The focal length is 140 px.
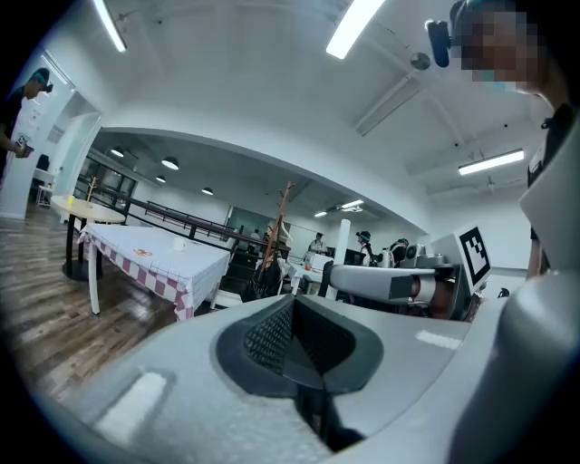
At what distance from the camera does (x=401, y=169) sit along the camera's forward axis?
2440 millimetres

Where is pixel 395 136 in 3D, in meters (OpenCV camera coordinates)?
(2.012, -1.840, 1.984)

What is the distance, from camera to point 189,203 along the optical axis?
568.6 cm

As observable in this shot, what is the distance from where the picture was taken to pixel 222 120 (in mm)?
1594

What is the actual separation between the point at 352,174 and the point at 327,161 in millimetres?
476

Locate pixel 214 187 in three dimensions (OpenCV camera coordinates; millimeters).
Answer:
(-3695, -2052, 5821)

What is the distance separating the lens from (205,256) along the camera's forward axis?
100.8cm

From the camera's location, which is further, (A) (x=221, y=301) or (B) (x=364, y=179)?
(B) (x=364, y=179)

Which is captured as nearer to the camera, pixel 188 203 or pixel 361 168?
pixel 361 168

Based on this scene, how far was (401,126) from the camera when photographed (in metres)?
1.730

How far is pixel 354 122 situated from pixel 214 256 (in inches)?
122.46

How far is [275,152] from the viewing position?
1.772 metres

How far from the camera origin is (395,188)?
2.372 m

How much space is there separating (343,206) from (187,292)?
4764 mm

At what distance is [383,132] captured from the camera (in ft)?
6.640

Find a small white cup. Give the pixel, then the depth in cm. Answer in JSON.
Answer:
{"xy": [179, 246], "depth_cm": 87.4}

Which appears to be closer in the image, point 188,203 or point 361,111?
point 361,111

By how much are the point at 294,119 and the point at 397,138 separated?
204.4cm
